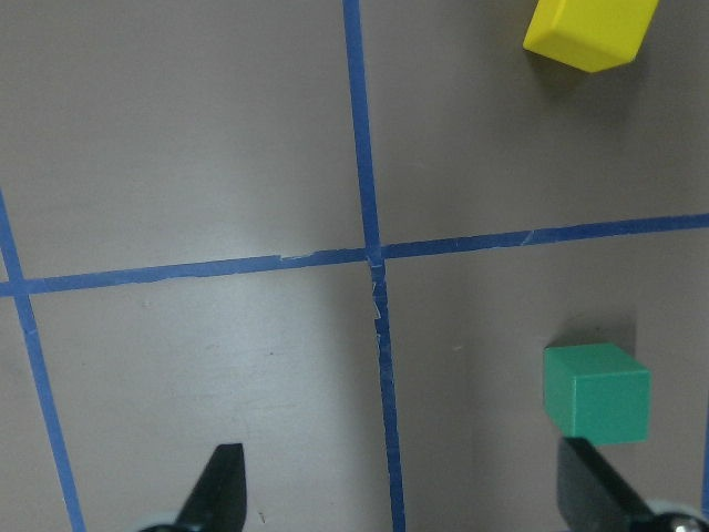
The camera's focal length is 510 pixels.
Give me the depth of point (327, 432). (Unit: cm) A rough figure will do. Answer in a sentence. The depth is 37 centimetres.
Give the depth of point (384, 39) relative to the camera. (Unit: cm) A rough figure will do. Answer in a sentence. It's 31 centimetres away.
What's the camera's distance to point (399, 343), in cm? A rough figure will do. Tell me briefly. Estimated at 36 centimetres.
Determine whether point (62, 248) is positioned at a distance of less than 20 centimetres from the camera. No
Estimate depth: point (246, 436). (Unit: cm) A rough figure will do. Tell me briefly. Roughly 37 centimetres from the viewpoint.
